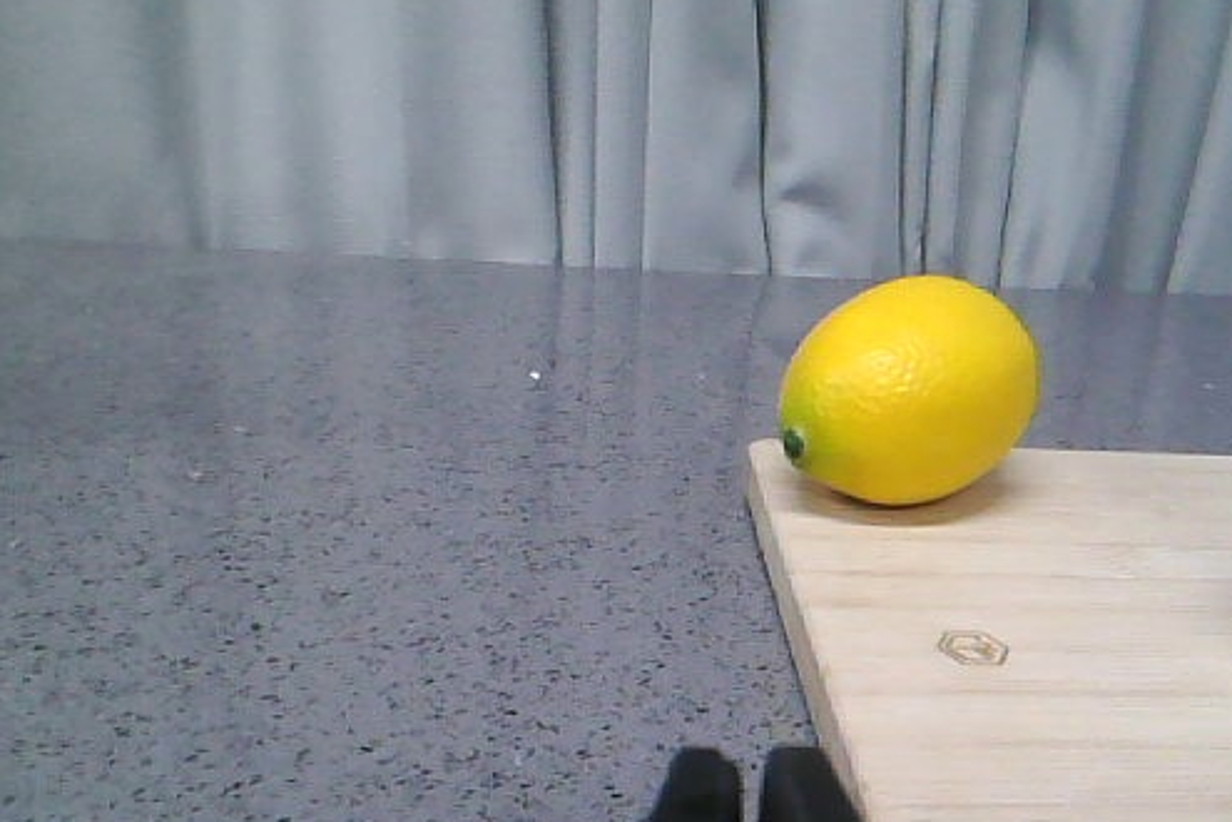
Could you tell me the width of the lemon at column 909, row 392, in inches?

2.8

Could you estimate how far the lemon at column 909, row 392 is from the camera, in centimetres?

34.8

